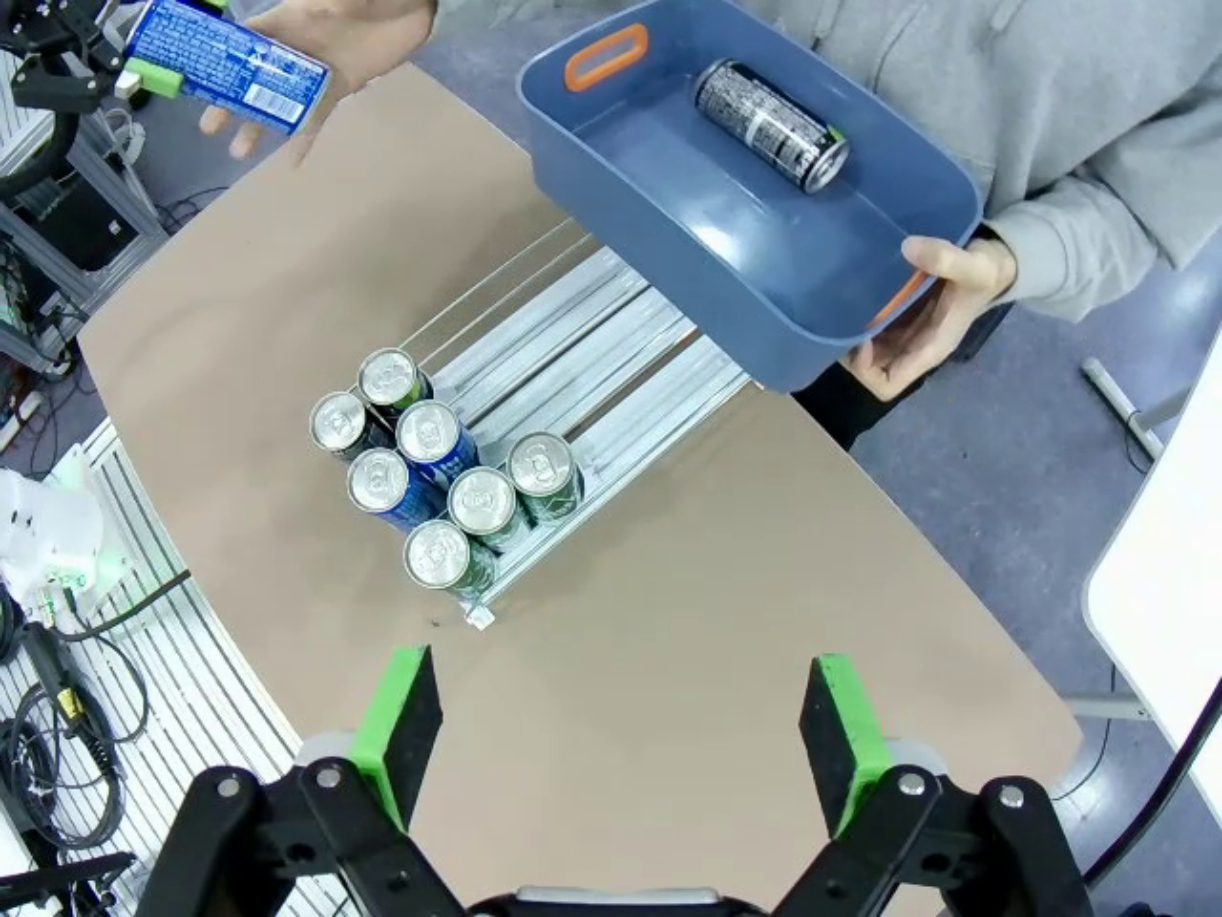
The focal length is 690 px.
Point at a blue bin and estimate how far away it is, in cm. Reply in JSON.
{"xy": [787, 276], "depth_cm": 45.9}
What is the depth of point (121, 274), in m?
1.560
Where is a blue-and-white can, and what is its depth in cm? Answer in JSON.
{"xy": [231, 65], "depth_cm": 30.3}
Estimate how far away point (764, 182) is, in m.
0.476
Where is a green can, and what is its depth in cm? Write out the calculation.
Position in the image: (545, 472)
Opposite edges: (518, 490), (575, 462)
Size in pixels = sqrt((575 - 518)^2 + (490 - 462)^2) = 64 px
Actual size: about 4.7 cm
Distance from the camera = focal length * actual size / size in pixels = 690 * 4.7 / 64 = 50.7 cm
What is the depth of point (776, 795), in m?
0.585
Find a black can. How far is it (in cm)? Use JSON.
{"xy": [799, 144], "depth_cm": 43.2}
